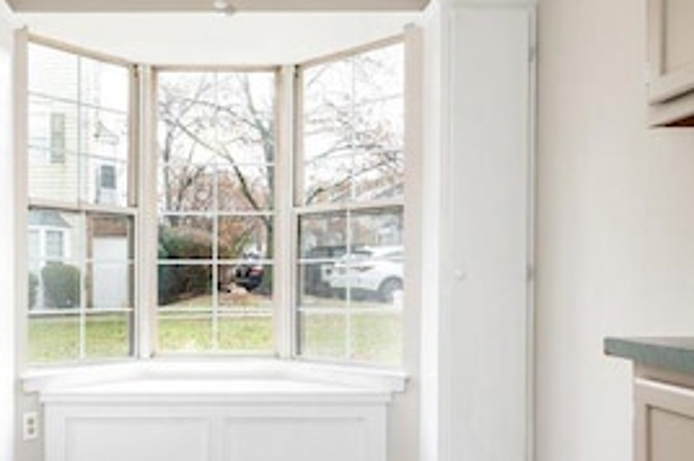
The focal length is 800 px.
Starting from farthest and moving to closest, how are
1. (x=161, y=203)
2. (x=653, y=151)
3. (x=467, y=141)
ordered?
(x=161, y=203), (x=467, y=141), (x=653, y=151)

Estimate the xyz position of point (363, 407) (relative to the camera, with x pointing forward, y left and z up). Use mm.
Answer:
(3658, -59, -811)

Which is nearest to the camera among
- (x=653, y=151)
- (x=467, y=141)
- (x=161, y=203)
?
(x=653, y=151)

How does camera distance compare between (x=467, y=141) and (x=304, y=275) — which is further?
(x=304, y=275)

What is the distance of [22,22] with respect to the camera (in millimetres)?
3441

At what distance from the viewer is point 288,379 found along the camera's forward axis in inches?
157

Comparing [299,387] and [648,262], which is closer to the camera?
[648,262]

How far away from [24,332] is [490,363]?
2.03 metres

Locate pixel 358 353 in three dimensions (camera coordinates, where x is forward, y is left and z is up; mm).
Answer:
(3940, -37, -606)

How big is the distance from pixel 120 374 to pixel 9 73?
4.98 ft

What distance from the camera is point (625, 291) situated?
2750mm

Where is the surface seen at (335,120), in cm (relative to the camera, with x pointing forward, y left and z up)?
(410, 8, 54)

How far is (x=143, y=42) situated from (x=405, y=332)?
1844 mm

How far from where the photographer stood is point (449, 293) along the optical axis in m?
3.38

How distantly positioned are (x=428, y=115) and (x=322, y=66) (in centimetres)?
79

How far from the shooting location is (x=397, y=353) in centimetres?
383

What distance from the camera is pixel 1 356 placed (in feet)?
10.4

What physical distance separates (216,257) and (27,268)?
1.00m

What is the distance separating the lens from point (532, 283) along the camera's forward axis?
3440mm

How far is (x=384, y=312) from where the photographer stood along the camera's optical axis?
3.89 metres

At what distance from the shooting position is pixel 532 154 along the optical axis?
347cm

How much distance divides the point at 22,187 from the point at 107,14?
86 cm

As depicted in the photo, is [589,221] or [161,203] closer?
[589,221]
